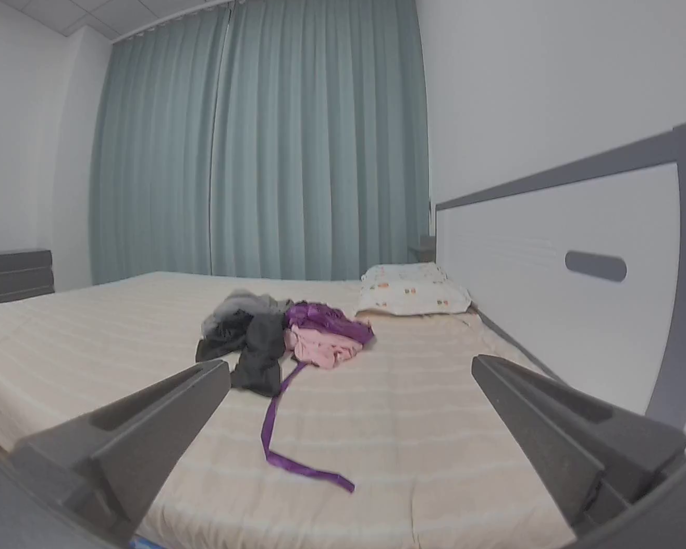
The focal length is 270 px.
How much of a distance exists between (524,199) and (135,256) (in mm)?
2890

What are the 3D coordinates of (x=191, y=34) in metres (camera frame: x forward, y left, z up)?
(1.717, 1.483, 2.213)

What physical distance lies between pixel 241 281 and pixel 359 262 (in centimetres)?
83.9

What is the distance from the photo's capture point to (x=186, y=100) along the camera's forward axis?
1.84 metres

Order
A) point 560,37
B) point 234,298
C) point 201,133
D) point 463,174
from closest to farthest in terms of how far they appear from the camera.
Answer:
point 560,37
point 234,298
point 463,174
point 201,133

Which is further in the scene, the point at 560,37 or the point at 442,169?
the point at 442,169

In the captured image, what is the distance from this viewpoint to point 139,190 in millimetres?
2039

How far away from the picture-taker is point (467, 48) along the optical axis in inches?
31.71

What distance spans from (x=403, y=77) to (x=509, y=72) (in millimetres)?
1423

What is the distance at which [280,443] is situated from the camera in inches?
15.85

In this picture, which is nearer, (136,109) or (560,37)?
(560,37)

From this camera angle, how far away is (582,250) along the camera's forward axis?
1.311 ft

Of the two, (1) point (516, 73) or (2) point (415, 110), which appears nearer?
(1) point (516, 73)

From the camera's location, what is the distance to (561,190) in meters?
0.44

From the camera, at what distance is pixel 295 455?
1.245 feet

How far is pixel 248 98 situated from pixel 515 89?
1.98 meters

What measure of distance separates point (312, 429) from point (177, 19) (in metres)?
3.46

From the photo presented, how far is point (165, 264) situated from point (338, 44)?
7.772 feet

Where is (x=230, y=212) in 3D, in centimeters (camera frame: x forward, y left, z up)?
(198.0, 88.8, 46.1)

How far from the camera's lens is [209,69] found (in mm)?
1770

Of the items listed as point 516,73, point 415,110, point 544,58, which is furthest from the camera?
point 415,110

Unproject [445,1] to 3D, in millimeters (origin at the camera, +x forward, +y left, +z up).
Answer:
(891, -540, 1360)

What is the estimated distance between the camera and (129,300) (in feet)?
3.48
